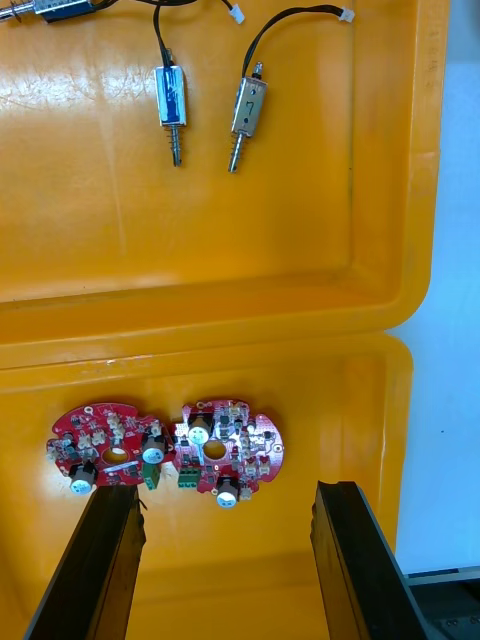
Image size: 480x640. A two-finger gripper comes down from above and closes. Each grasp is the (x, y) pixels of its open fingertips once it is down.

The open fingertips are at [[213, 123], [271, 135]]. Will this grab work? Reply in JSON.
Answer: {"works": true}

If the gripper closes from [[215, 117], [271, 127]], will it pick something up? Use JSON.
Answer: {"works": true}

